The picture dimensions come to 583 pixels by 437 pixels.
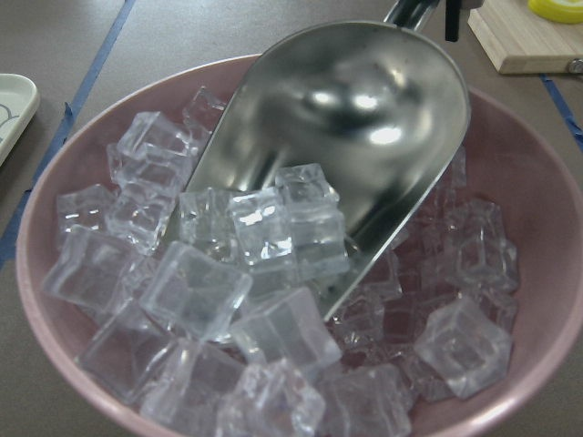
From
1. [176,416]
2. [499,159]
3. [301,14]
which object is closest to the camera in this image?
[176,416]

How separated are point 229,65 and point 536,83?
294 millimetres

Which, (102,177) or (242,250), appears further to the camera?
(102,177)

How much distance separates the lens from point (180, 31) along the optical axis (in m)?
0.41

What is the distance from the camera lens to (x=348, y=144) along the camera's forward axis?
18.5 centimetres

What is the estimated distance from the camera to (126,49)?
15.17 inches

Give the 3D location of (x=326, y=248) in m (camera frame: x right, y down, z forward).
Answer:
(0.013, 0.010, 0.158)

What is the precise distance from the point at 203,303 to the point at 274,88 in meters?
0.10

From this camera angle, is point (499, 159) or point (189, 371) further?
point (499, 159)

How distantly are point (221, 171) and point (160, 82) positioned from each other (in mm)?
61

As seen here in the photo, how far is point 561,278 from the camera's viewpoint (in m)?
0.16

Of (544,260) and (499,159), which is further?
(499,159)

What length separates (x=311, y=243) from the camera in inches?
6.20

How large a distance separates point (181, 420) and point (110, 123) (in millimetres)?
133

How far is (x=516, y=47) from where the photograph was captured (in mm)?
375

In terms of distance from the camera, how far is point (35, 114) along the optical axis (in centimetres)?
32.8

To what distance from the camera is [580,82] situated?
0.38 metres

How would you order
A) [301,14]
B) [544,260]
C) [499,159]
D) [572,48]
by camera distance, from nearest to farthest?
[544,260], [499,159], [572,48], [301,14]

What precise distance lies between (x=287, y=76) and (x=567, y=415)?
8.33 inches

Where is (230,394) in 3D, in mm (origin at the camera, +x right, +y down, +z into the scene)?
(-19, 52, 127)

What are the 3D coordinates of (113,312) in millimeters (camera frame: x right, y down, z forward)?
(-62, 32, 147)

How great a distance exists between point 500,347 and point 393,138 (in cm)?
9.2

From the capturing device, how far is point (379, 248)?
16.5 centimetres
